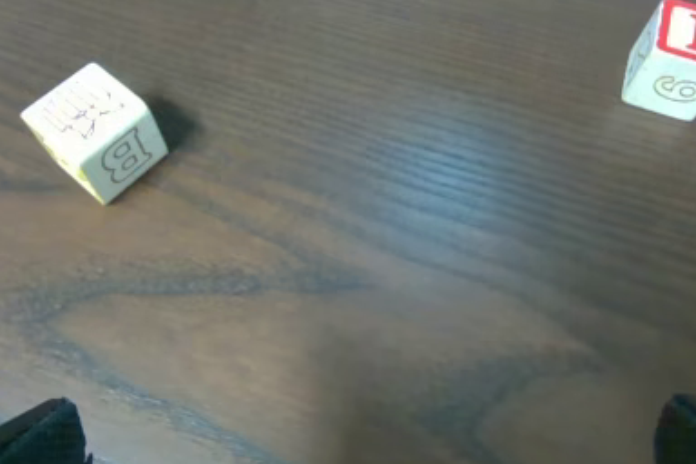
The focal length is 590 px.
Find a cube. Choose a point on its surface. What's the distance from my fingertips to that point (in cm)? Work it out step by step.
Where the fingertips would meet: pixel (359, 445), depth ≈ 9.5 cm
Cube: pixel (89, 122), depth ≈ 19.1 cm
Forward = object depth − fingertip depth = 19.1 − 9.5 = 9.6 cm
Right of the fingertips ≈ -8.8 cm
Down from the fingertips ≈ -7.0 cm
Distance = √(forward² + right² + down²) = √(9.6² + (-8.8)² + (-7.0)²) = 14.8 cm
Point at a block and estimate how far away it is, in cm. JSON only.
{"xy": [686, 49], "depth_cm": 21.1}
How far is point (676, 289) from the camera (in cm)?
20.2
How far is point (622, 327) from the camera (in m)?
0.195
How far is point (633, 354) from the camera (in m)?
0.191
